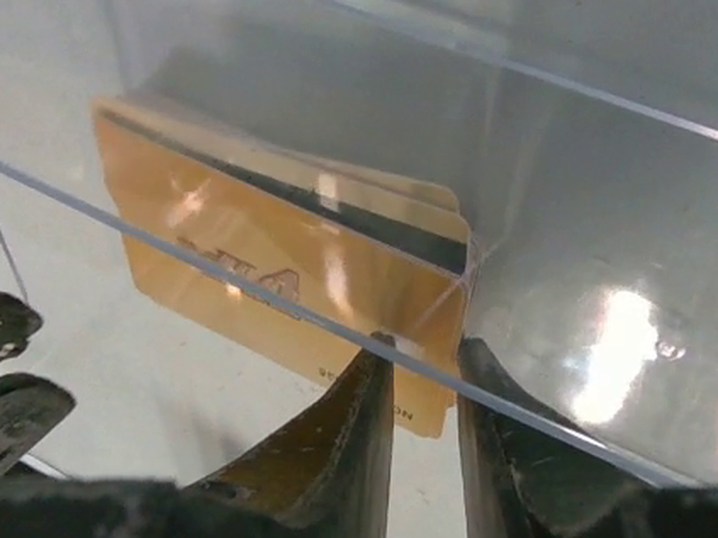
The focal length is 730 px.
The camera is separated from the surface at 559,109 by 11.7 centimetres.
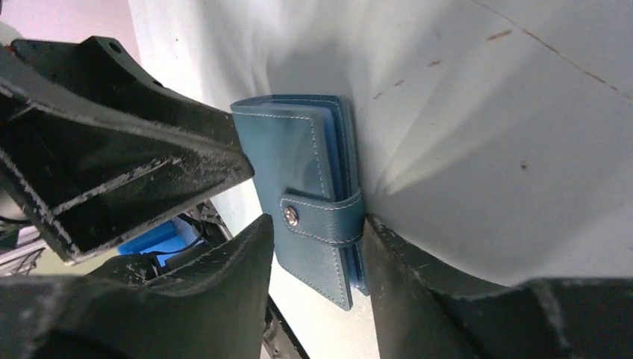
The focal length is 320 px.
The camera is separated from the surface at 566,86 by 7.1 centimetres.
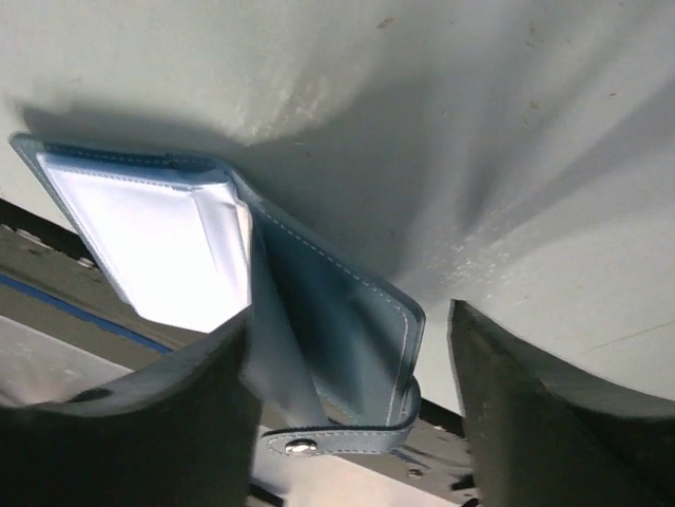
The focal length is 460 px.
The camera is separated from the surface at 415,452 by 30.6 centimetres.
